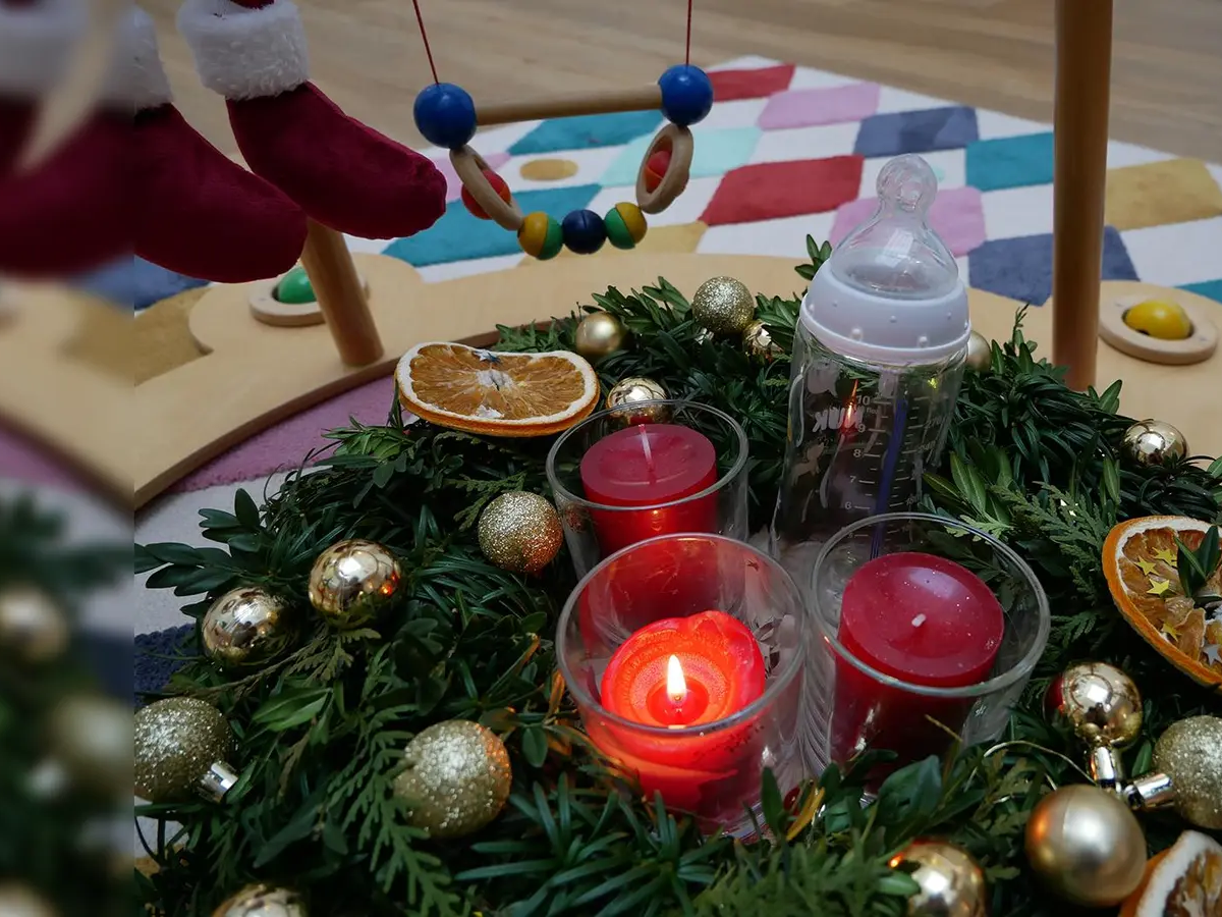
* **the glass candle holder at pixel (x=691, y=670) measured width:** 7.3 cm
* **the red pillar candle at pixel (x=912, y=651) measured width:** 4.3 cm
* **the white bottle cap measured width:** 4.7 cm
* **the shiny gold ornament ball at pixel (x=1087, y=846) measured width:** 3.1 cm
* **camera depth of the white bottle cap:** 36.6 cm
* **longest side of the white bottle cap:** 6.7 cm
